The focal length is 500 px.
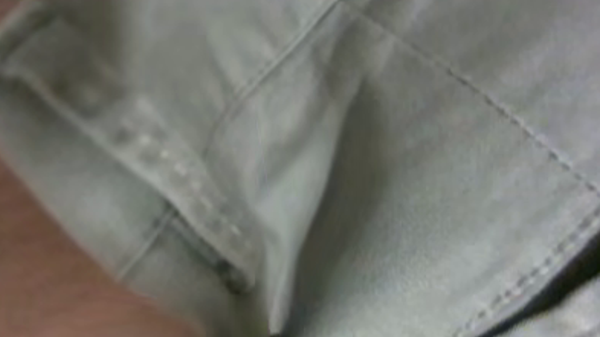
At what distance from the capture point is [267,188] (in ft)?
0.57

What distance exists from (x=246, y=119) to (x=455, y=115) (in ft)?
0.24

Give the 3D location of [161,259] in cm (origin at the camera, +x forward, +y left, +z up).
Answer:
(16.8, 4.8, -3.2)

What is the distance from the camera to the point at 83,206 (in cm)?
17.0

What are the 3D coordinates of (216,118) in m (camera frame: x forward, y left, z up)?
(0.178, 0.031, 0.018)

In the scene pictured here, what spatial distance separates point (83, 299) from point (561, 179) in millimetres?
174

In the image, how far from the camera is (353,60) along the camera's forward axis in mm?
180

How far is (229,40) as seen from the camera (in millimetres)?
180

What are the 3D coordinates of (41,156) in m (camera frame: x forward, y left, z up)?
(0.172, 0.094, 0.004)

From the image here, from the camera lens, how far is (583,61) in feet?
0.61

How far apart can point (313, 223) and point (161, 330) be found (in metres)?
0.07

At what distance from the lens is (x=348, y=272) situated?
0.17m

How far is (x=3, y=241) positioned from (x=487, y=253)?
0.17 m

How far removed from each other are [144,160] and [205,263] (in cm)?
4.3

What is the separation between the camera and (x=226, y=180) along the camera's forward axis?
6.87 inches

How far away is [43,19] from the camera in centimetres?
17.8

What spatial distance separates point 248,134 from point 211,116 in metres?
0.01

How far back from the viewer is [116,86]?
179mm
